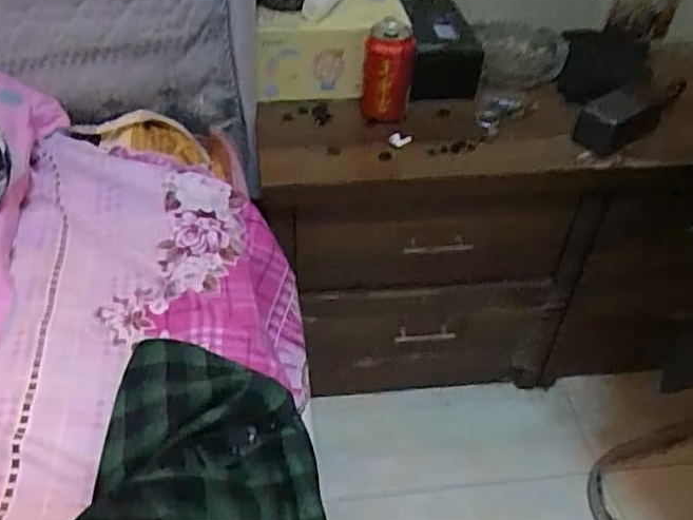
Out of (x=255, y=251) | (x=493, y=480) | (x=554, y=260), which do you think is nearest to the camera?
(x=255, y=251)

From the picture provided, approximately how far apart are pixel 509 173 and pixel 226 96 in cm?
39.0

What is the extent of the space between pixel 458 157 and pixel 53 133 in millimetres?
515

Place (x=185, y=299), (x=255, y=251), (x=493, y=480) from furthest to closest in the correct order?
(x=493, y=480) > (x=255, y=251) > (x=185, y=299)

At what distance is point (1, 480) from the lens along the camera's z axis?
504 mm

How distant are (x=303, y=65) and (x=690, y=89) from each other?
57.3 cm

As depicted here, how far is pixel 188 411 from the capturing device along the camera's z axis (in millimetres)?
529

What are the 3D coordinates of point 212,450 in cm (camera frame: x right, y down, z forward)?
(-11.0, 15.7, 52.9)

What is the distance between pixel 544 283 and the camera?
0.958 m

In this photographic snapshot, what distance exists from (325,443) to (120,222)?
1.698ft

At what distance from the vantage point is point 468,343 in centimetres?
104.7

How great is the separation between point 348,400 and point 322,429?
0.277 feet

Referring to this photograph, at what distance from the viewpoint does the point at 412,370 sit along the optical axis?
1.097 m

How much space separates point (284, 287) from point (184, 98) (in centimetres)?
31.1

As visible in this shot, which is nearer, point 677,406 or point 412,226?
point 412,226

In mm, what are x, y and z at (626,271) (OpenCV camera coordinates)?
(411, 17, 969)

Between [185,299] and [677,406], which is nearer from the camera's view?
[185,299]

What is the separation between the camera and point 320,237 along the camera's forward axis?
0.869 metres

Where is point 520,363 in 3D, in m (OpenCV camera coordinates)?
(0.293, 0.175, 1.103)

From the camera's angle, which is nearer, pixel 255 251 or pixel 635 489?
pixel 255 251

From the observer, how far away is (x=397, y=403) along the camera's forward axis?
110.8 cm

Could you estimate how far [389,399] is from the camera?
1113 millimetres

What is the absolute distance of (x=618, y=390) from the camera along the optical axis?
111.1 cm
